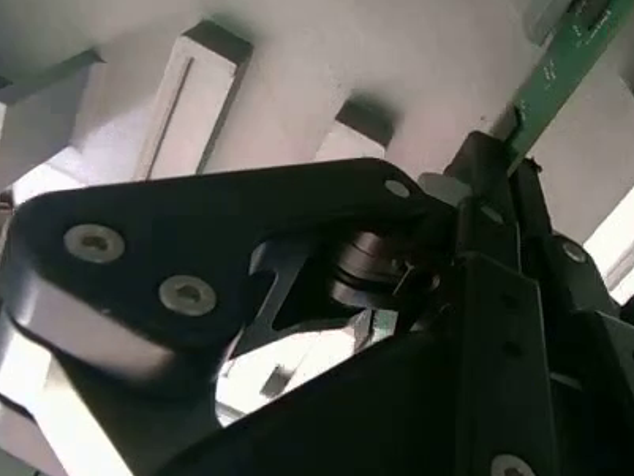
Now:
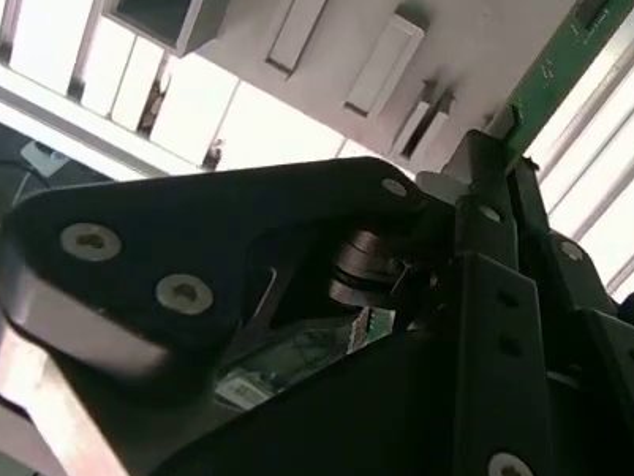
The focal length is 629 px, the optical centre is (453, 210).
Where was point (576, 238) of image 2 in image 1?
hidden
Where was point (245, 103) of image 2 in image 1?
hidden
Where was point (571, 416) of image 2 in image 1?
on the gripper
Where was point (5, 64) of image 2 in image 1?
out of view
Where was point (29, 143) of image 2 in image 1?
out of view
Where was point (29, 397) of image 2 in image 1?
on the gripper
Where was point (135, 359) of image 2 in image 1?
on the gripper
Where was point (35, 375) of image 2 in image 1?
on the gripper
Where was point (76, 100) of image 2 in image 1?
out of view
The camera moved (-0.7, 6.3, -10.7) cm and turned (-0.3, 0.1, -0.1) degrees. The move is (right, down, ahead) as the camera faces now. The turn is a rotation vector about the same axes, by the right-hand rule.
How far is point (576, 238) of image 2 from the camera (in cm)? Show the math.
Match in image 1: hidden, so can't triangulate
Depth ≈ 36.4 cm
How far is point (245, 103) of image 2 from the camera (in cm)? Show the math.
Match in image 1: hidden, so can't triangulate
Depth ≈ 33.6 cm
